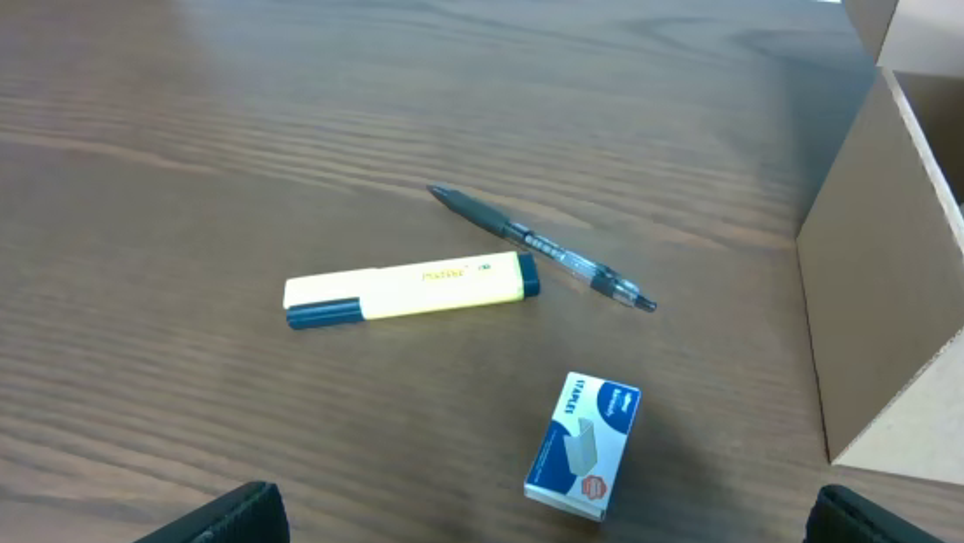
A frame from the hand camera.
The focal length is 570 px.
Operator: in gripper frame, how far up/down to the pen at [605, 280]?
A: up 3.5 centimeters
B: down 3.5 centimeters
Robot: B
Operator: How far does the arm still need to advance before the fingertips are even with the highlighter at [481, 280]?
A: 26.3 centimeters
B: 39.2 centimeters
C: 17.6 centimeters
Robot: C
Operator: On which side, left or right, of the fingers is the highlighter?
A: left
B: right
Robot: A
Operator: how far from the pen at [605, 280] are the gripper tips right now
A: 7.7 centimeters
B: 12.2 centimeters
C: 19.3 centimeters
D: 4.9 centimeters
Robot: C
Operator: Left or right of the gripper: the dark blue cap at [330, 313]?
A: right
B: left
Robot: B
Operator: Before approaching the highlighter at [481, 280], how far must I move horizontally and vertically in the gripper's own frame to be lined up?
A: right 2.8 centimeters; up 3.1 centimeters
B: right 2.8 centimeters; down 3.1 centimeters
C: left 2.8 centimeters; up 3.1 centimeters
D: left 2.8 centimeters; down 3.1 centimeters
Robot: D
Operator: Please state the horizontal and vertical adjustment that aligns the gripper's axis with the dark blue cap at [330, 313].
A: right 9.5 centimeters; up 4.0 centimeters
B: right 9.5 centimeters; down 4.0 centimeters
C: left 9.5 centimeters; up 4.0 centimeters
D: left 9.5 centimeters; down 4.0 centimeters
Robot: D
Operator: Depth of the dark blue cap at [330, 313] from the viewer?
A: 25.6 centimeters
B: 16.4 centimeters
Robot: A
